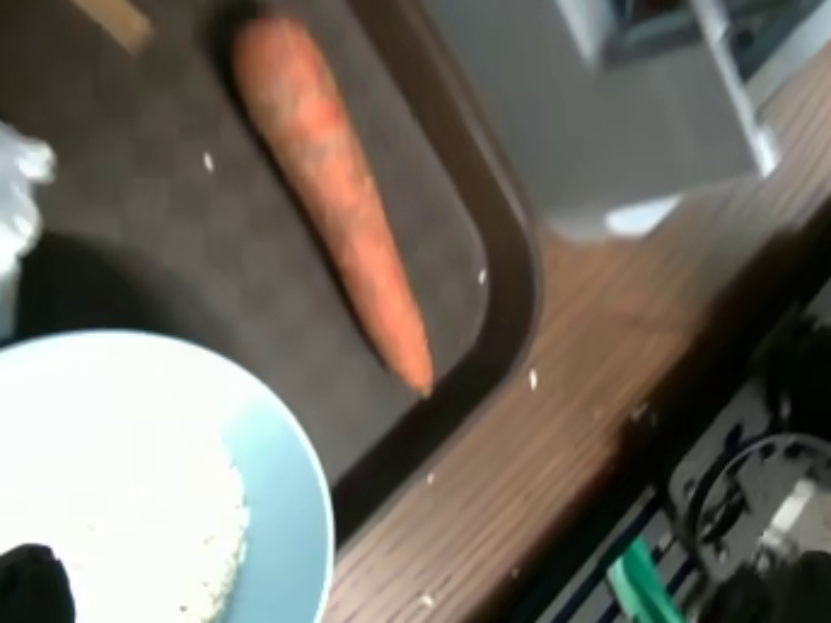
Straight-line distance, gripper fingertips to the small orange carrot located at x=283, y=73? Roughly 168 mm.
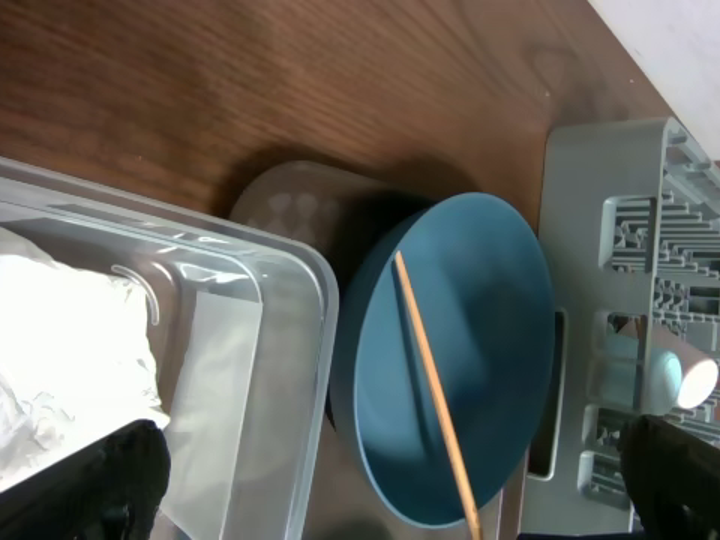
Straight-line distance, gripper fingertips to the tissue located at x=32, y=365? Roughly 133 mm.
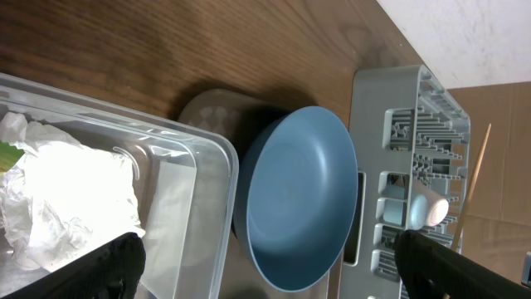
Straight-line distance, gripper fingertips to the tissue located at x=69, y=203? Roughly 134 mm.
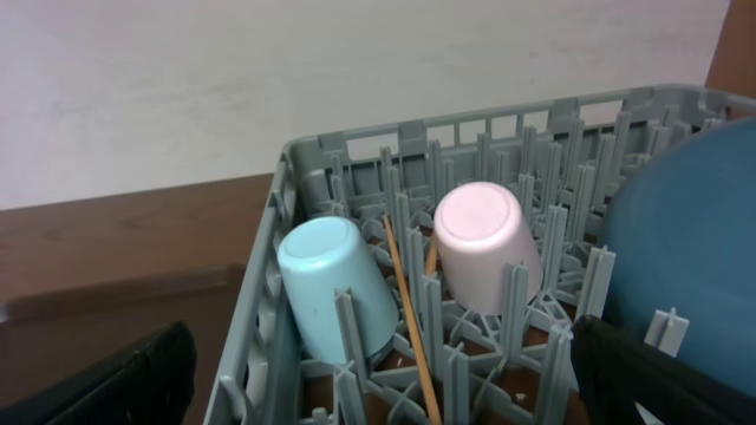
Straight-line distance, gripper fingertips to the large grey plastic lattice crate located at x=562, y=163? Roughly 437 mm.
